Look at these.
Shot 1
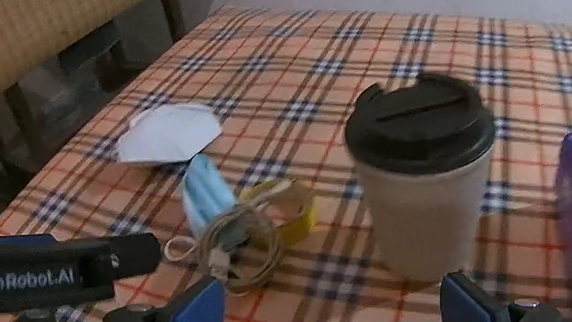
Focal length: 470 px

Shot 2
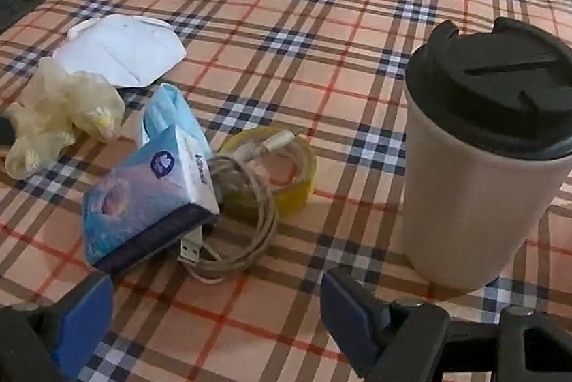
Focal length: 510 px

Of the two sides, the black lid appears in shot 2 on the right.
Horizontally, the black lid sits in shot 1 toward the right.
